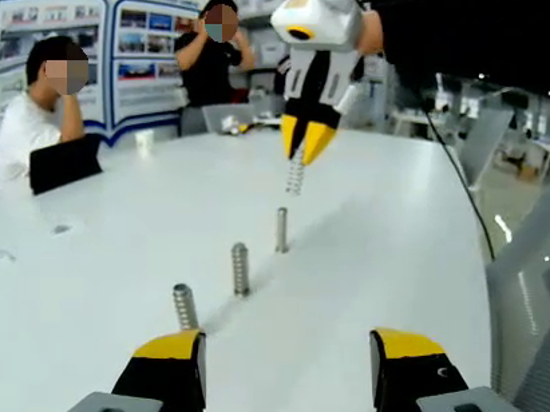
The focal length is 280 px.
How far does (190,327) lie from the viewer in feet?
0.69

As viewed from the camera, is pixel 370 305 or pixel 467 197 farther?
pixel 467 197

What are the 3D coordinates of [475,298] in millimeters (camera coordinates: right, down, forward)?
(226, 107, 250)

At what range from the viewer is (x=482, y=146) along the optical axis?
0.92 metres

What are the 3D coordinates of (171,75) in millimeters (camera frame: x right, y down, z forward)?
(-967, -1206, 2317)

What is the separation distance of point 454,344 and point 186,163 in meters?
0.77

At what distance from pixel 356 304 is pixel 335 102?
204 millimetres

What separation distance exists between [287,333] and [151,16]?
2668 mm

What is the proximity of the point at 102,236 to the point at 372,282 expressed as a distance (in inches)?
15.26

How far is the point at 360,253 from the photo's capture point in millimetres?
355

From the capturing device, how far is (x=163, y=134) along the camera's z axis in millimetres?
2459

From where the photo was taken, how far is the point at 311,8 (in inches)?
7.99

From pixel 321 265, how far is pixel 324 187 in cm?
29.8

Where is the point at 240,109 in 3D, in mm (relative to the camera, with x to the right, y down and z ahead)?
(-205, -564, 1578)

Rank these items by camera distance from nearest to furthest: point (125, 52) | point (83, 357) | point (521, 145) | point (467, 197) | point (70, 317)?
point (83, 357) → point (70, 317) → point (467, 197) → point (125, 52) → point (521, 145)

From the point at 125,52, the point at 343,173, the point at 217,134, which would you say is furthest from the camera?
the point at 125,52

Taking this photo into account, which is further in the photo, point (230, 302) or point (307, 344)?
point (230, 302)

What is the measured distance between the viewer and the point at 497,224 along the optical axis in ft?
6.83

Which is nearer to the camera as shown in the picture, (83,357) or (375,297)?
(83,357)

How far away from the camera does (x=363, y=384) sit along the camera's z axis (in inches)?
7.01

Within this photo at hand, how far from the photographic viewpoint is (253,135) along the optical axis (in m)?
1.30

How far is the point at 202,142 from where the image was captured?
1.13 m

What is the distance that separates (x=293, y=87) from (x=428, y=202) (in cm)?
39.9
